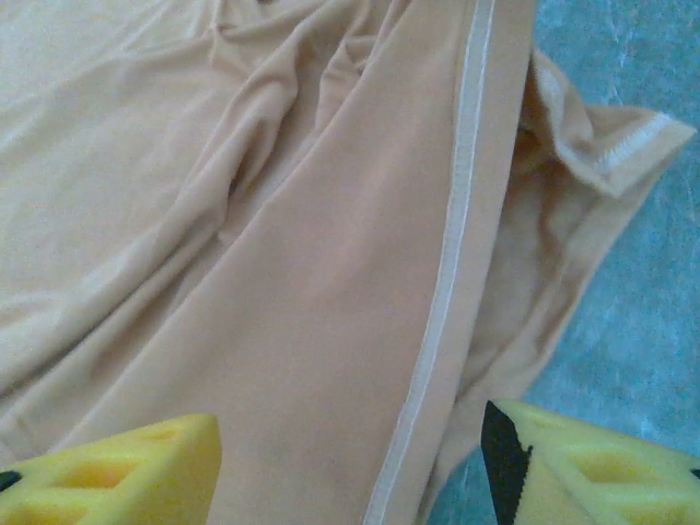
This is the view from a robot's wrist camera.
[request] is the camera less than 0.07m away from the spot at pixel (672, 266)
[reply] Nope.
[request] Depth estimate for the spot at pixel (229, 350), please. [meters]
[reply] Around 0.177m.
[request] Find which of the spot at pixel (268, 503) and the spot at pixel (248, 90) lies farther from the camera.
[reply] The spot at pixel (248, 90).
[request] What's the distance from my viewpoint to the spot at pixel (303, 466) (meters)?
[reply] Around 0.165m.
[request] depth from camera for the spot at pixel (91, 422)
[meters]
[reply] Around 0.174m.
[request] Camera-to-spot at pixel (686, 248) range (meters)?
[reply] Around 0.181m.
